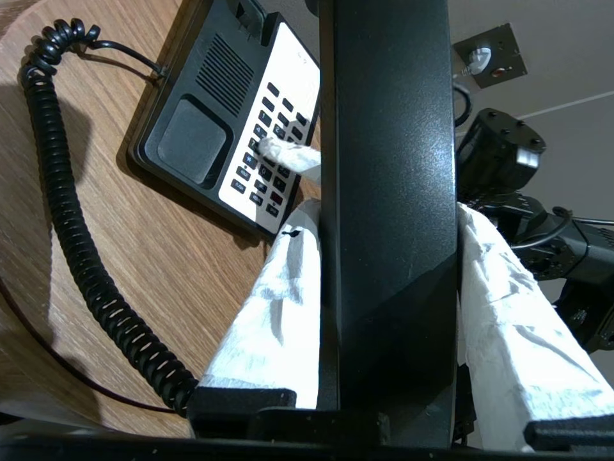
### What distance separates the tabletop at (149, 257) from the phone handset at (386, 160)?
A) 5 inches
B) 3 inches
C) 11 inches
C

### Depth reading at the tabletop at (149, 257)?
A) 56 inches
B) 13 inches
C) 21 inches
D) 34 inches
B

### What's the depth to the phone handset at (386, 160)?
A) 2 inches
B) 4 inches
C) 1 inch
B

### camera to the spot at pixel (409, 360) distance pls
A) 8 inches
B) 2 inches
C) 4 inches
D) 1 inch
C

### Taking 10 inches as the threshold, is the spot at pixel (167, 61) beyond it from the camera?
A) Yes
B) No
A

### Tell me which of the spot at pixel (271, 100) and the spot at pixel (172, 93) sits nearer to the lens.
A) the spot at pixel (172, 93)
B) the spot at pixel (271, 100)
A

